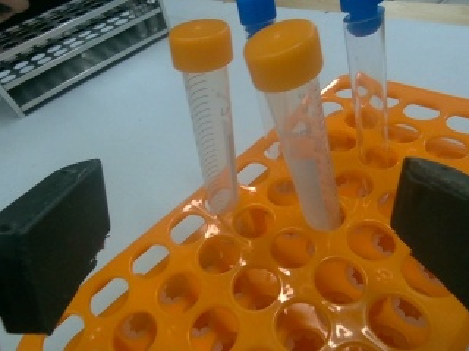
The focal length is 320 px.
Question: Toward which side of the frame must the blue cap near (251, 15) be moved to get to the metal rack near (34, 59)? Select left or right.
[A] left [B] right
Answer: A

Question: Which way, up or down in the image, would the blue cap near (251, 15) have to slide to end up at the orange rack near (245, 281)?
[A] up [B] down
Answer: B

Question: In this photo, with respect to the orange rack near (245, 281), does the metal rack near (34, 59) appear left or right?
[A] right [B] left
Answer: B

